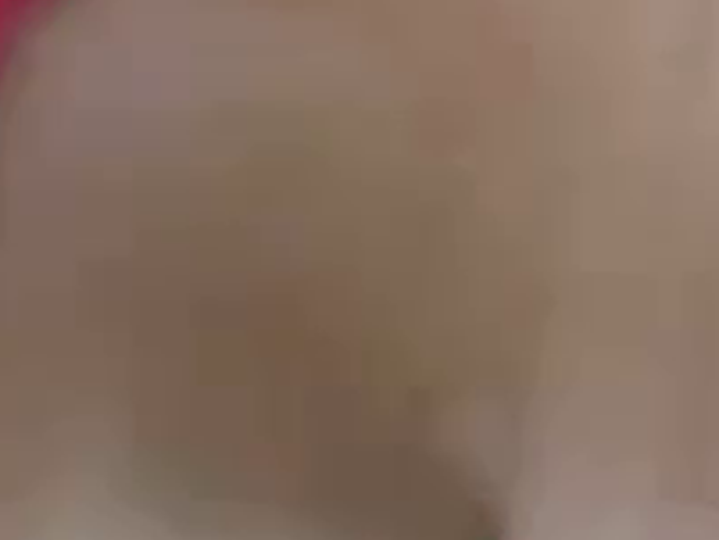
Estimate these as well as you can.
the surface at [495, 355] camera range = 104mm
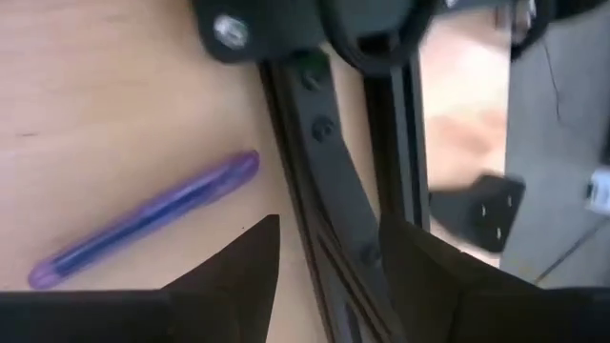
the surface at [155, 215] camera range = 123mm
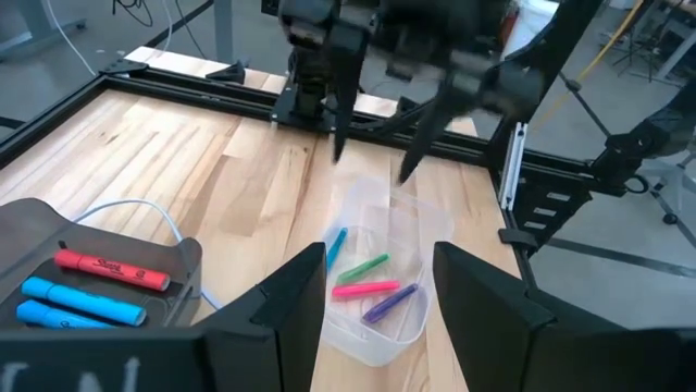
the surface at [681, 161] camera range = 2379mm
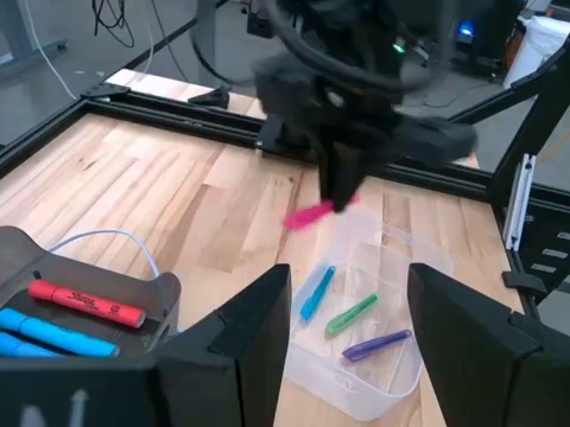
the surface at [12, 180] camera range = 552mm
